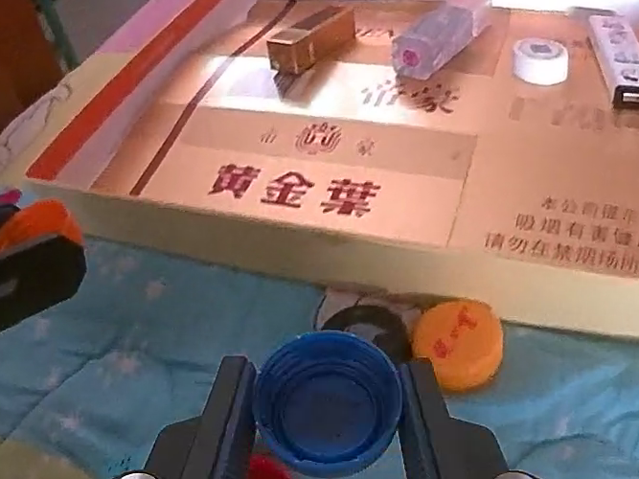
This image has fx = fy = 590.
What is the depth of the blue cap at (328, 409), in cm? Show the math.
Physical size ≈ 3.0 cm
Opposite edges: (328, 330), (328, 477)
Size in the image = 477 - 330 = 147 px
Depth = focal length · physical size / size in the image = 590 · 3.0 / 147 = 12.0 cm
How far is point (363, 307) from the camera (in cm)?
19.6
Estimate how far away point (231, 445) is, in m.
0.092
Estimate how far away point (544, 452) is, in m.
0.159
